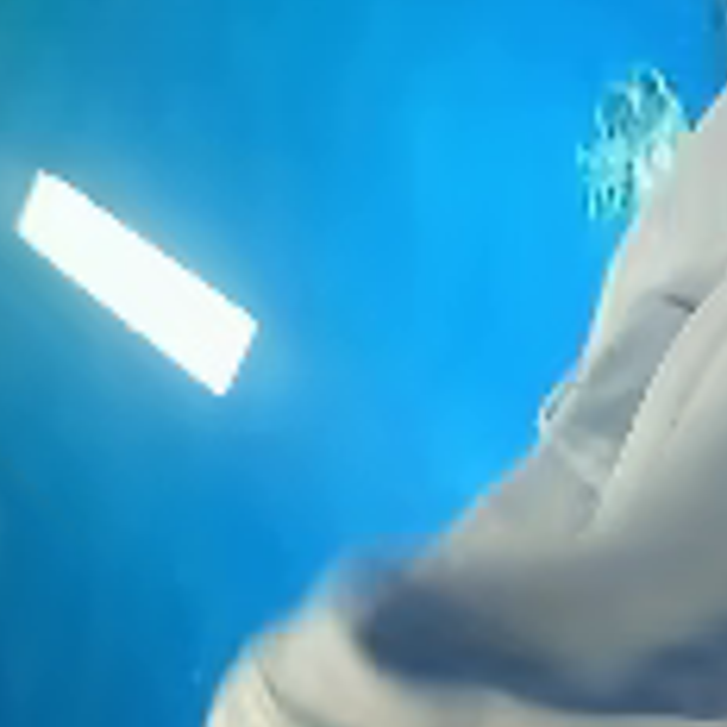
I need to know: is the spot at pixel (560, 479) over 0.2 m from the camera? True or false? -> True.
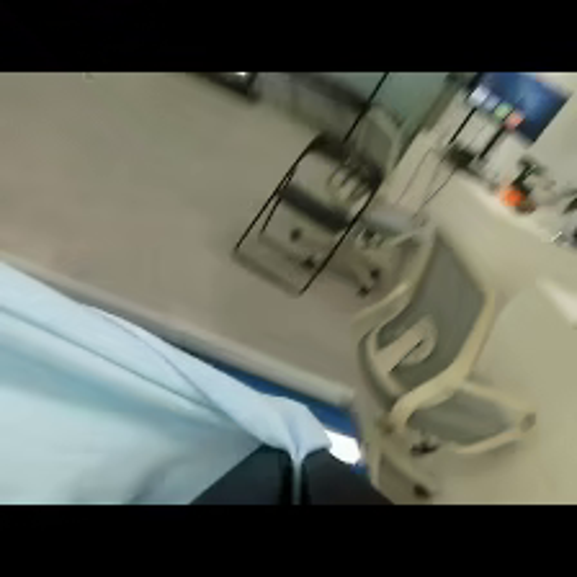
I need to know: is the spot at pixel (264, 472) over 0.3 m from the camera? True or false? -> False.
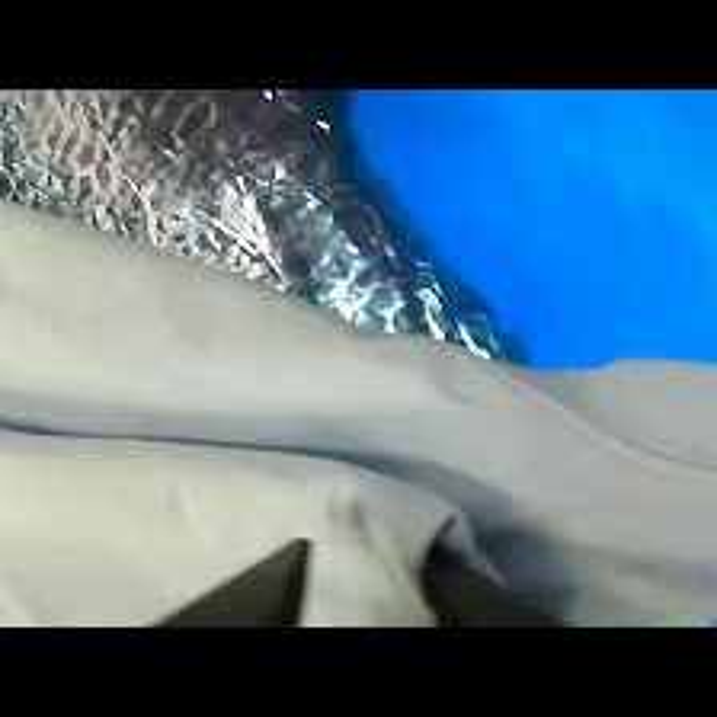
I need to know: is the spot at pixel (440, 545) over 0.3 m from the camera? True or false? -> False.
